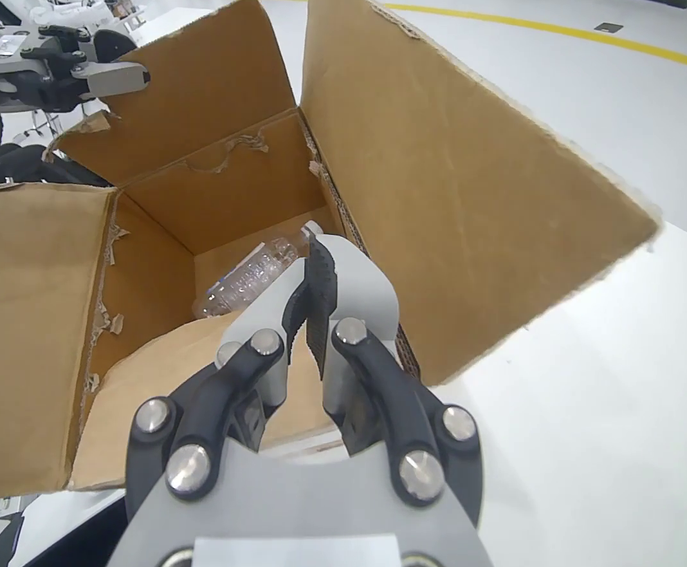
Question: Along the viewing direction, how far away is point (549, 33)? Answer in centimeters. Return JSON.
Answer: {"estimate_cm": 168.0}

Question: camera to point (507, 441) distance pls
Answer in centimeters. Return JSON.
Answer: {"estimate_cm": 28.1}

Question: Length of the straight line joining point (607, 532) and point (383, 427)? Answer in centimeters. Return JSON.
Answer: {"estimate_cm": 29.3}

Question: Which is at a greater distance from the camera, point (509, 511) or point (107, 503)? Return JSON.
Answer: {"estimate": "point (107, 503)"}

